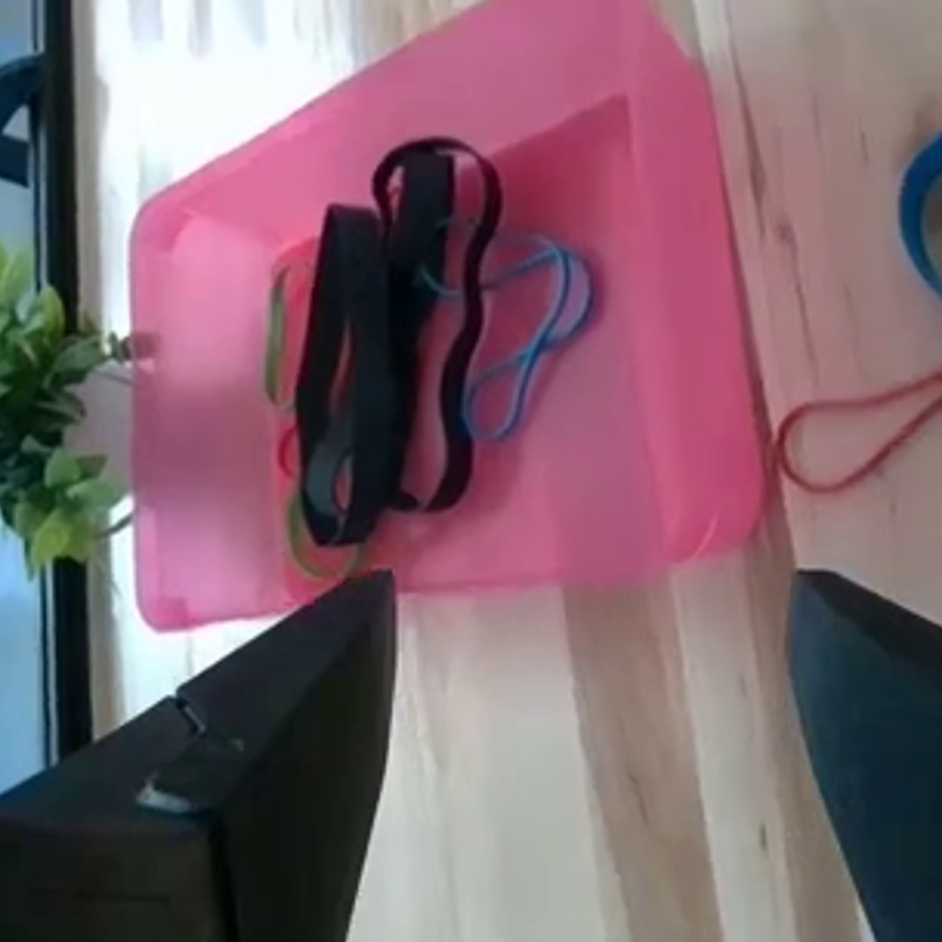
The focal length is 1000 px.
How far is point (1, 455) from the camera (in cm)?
42.5
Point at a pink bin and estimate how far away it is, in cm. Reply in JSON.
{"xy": [554, 75], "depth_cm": 35.0}
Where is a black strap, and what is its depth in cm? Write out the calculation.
Pixel: (381, 251)
Opposite edges: (372, 532), (416, 142)
Apparent span = sqrt((416 - 372)^2 + (532 - 142)^2) = 392 px
Real span ≈ 15.1 cm
Depth = focal length * real span / apparent span = 1000 * 15.1 / 392 = 38.5 cm
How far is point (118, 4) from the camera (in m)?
0.595
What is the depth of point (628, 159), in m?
0.353
